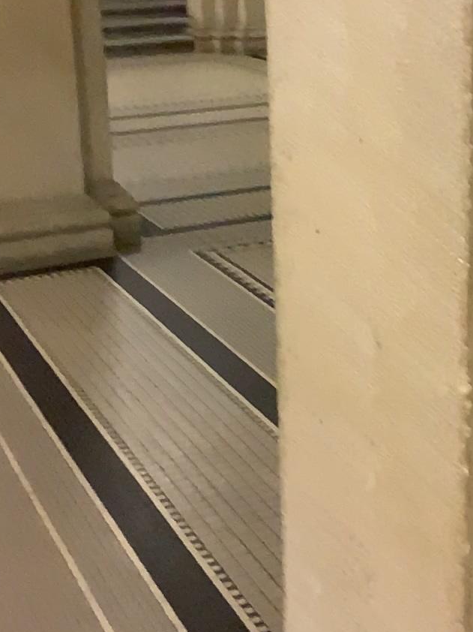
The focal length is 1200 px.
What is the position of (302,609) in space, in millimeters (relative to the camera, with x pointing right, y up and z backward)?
(102, -444, -1866)

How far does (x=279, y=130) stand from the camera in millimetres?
1666

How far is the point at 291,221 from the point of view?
1.67 m

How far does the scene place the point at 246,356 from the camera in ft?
14.1

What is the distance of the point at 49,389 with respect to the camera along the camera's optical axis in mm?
4062

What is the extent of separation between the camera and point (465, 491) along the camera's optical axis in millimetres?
1360

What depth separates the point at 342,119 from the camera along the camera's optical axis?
4.81 ft

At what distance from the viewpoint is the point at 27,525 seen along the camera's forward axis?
322cm

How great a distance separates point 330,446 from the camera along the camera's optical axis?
5.48ft

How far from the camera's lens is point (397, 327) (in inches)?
55.5
